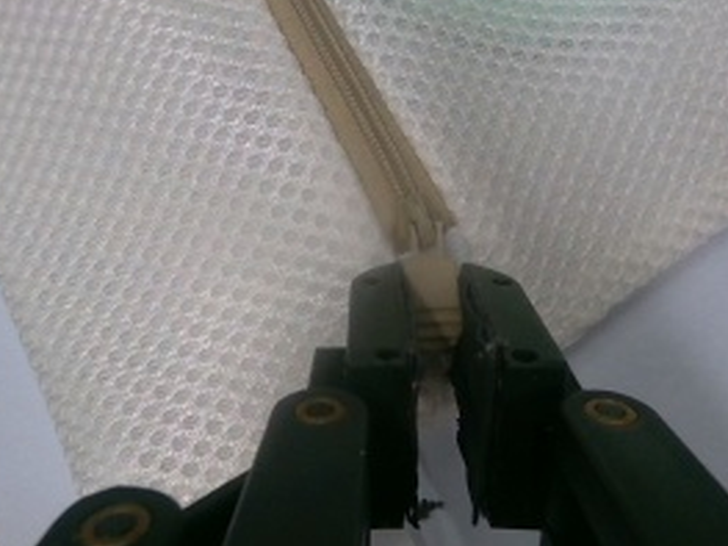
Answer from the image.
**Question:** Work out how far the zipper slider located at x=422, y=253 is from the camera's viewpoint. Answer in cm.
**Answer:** 10.8 cm.

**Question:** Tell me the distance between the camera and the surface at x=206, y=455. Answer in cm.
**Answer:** 10.9 cm.

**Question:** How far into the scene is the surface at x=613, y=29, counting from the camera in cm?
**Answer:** 14.8 cm.

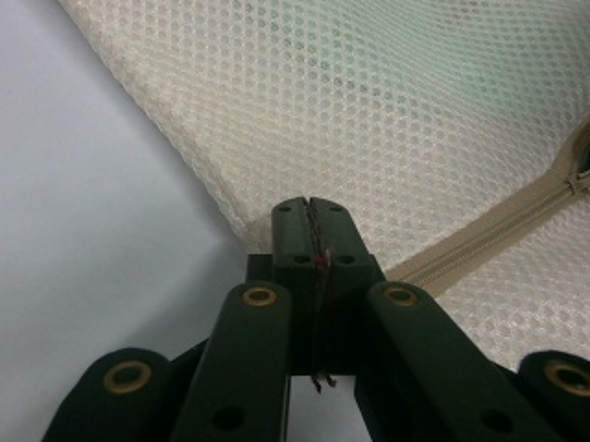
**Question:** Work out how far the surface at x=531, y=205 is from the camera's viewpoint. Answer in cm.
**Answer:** 13.3 cm.

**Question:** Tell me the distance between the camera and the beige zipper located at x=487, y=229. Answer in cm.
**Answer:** 12.2 cm.

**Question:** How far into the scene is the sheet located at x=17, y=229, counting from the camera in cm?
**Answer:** 10.5 cm.

